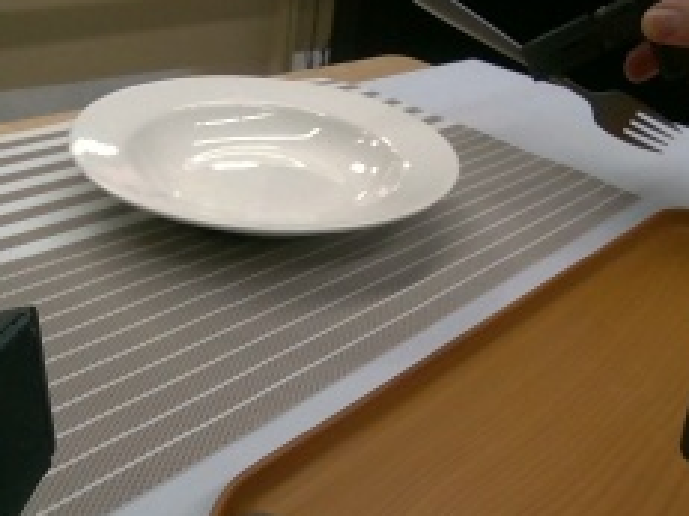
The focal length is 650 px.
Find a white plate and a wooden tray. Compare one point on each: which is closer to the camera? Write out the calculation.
White plate: at (243, 153), depth ≈ 41.0 cm
Wooden tray: at (496, 493), depth ≈ 21.4 cm
Depths: 21.4 < 41.0
Closer to the camera: wooden tray
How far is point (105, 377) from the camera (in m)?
0.246
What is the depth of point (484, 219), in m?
0.386
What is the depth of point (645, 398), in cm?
26.0
